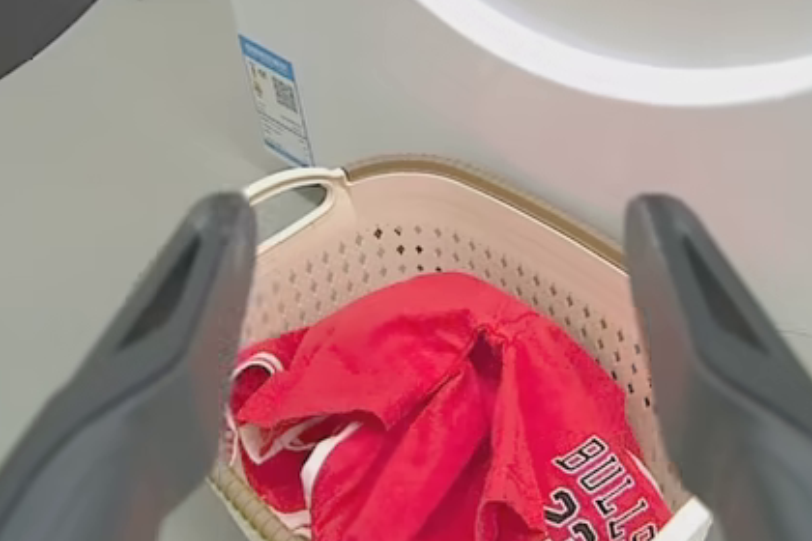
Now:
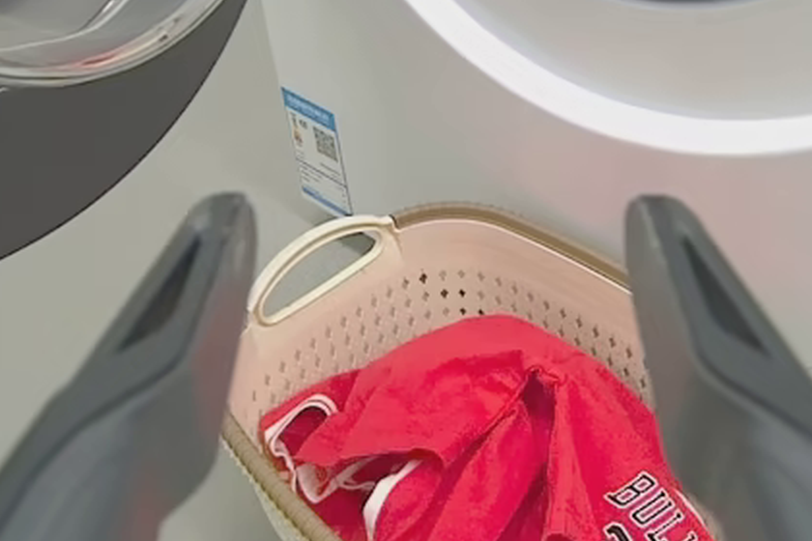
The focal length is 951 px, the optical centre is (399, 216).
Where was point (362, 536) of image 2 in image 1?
[299, 499]
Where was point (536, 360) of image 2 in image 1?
[485, 319]
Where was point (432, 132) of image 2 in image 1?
[390, 82]
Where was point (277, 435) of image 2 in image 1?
hidden
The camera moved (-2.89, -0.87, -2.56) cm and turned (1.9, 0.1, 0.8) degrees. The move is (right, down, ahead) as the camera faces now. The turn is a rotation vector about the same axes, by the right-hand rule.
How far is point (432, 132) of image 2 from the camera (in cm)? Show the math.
Same point in image 1: (390, 82)
Lens distortion: small
Without the rotation = (390, 82) rotated by (-1.9, -0.1, -0.8) degrees = (387, 114)
Disparity in x = 387 - 432 = -45 px
Pixels from centre = 387 - 399 = -12 px
Depth = (focal length · move right - pixels from centre · move ahead) / disparity = (951 · (-2.89) - (-12) · (-2.56)) / (-45) = (-2748.39 - 30.72) / (-45) = -2779.11 / (-45) = 61.8 cm
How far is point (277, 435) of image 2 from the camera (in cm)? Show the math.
Same point in image 1: hidden, so can't triangulate
Depth ≈ 56.6 cm
